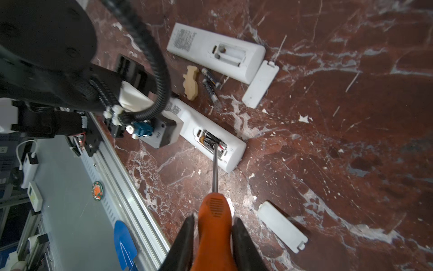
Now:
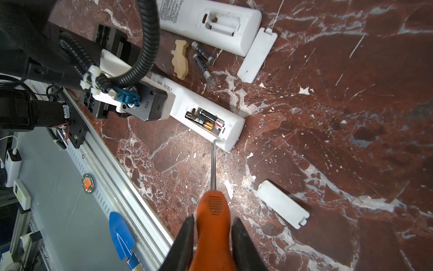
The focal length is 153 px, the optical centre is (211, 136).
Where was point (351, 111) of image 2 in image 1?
[348, 141]
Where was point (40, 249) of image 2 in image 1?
[45, 252]
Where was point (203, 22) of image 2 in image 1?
[213, 53]
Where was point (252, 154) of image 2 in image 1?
[253, 174]
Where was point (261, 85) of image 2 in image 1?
[264, 110]
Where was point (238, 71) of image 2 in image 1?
[242, 97]
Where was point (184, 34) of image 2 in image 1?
[195, 61]
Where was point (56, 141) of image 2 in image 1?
[72, 148]
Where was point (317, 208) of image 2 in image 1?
[316, 233]
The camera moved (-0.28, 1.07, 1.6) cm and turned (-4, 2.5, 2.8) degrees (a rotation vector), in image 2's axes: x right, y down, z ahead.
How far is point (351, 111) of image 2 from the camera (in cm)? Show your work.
Same point in image 1: (348, 141)
Lens distortion: small
Without the rotation = (348, 141) rotated by (4, -2.5, -2.8) degrees = (336, 124)
Disparity in x = 336 − 351 = -15 px
Pixels from centre = 336 − 211 = 125 px
Depth = (focal length × move right − pixels from centre × move ahead) / disparity = (153 × (-0.28) − 125 × 1.6) / (-15) = (-42.84 − 200) / (-15) = -242.84 / (-15) = 16.2 cm
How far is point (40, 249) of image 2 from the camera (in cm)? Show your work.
Same point in image 1: (45, 252)
Lens distortion: small, but non-square pixels can throw off triangulation
Depth by eye ≈ 57.3 cm
